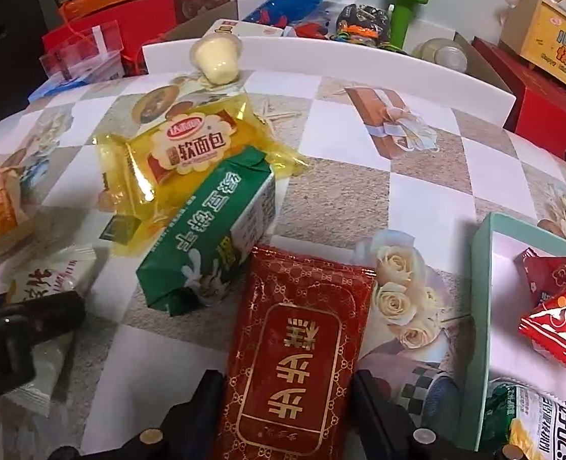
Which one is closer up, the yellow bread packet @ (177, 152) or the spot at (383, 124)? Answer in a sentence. The yellow bread packet @ (177, 152) is closest.
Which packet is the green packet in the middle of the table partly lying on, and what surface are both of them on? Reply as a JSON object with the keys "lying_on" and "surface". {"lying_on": "yellow packet", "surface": "patterned tablecloth"}
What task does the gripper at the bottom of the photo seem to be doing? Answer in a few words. Picking up or placing a dark red packet
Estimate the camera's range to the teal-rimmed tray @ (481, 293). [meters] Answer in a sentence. It's 0.122m away.
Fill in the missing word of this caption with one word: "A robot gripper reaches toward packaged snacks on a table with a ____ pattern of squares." checkered
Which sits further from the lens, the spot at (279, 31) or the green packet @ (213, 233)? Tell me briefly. The spot at (279, 31).
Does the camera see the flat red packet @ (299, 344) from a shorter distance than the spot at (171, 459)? Nope.
